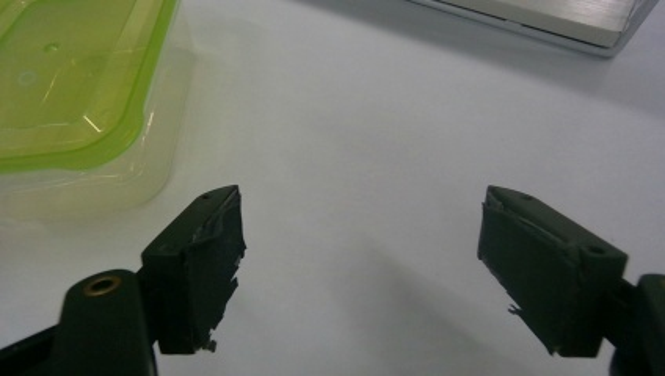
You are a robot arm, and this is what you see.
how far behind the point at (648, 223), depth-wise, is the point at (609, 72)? 5.1 cm
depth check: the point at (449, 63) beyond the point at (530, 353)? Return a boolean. true
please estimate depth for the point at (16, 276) 14.8 cm
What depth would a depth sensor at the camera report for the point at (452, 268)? 13.9 cm
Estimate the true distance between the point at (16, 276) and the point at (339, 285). 14.1 cm
